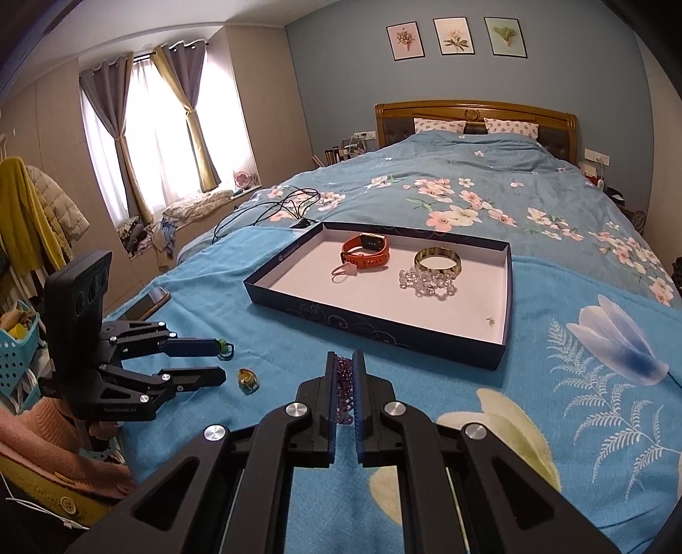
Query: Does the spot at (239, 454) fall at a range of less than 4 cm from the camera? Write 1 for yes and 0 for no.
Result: 0
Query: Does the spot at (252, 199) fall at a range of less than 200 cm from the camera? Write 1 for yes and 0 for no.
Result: 1
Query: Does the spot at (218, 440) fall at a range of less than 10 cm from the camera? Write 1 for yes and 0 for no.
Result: 1
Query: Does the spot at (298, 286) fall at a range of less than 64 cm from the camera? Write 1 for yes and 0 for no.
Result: 1
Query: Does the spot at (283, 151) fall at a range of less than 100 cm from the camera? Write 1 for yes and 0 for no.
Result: 0
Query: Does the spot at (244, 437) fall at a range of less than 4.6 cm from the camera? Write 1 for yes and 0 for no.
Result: 0
